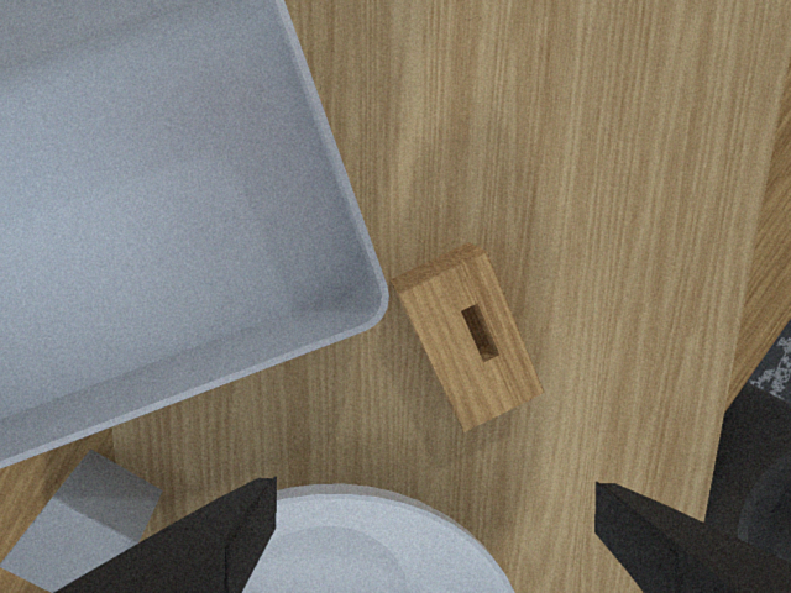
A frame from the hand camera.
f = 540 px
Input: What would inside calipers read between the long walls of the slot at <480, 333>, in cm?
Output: 0.8 cm.
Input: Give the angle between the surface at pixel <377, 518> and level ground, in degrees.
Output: 32 degrees.
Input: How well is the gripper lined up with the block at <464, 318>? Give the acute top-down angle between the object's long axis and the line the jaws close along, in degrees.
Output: 65 degrees.
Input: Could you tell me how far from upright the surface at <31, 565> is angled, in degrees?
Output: 90 degrees.
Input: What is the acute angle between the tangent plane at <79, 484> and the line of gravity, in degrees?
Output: 0 degrees.
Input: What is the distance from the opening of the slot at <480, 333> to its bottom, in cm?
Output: 1.5 cm.
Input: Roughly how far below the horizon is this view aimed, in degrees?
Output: 74 degrees.
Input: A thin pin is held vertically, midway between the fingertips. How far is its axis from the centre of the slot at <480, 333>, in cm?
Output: 4.1 cm.
